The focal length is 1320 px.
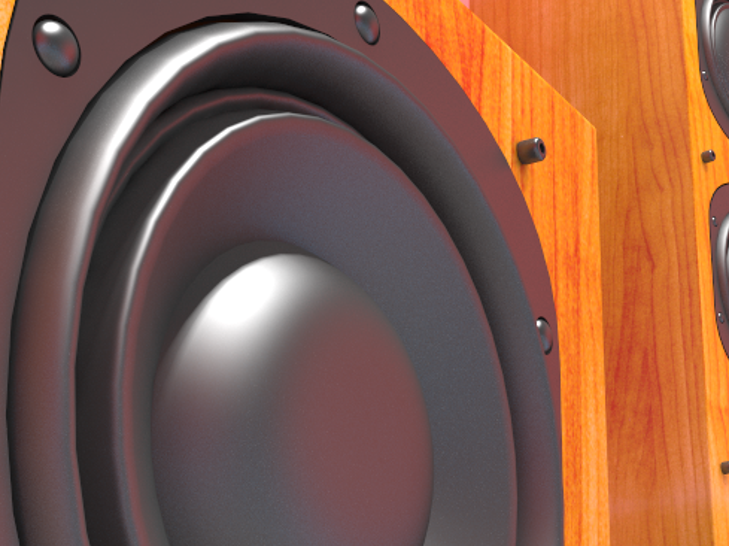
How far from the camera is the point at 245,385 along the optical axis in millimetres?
348

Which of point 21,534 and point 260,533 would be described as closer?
point 21,534

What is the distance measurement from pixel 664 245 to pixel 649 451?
0.16 m

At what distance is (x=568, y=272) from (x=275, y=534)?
222 millimetres

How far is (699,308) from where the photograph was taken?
3.19 feet

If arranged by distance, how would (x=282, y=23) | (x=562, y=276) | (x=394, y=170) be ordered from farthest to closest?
(x=562, y=276), (x=394, y=170), (x=282, y=23)

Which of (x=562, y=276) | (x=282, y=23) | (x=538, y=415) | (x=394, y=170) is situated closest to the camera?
(x=282, y=23)

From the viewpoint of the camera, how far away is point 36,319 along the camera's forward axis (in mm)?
287

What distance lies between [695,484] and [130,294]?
2.30 ft

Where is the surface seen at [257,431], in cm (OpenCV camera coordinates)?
(-3, 4, 35)

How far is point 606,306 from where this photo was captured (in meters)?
1.04

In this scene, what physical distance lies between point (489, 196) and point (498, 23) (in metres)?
0.76

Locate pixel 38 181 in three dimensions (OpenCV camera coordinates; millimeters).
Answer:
(-71, -20, 299)

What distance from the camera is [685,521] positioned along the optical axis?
931 mm

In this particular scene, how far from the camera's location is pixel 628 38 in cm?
110

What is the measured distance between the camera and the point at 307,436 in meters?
0.36

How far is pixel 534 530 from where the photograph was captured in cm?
46

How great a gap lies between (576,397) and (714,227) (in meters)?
0.54

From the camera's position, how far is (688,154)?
3.34ft

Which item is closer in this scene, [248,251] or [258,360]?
[258,360]

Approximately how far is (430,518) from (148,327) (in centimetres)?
15

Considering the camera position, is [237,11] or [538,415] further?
[538,415]

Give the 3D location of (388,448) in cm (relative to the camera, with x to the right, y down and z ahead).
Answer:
(1, 5, 39)
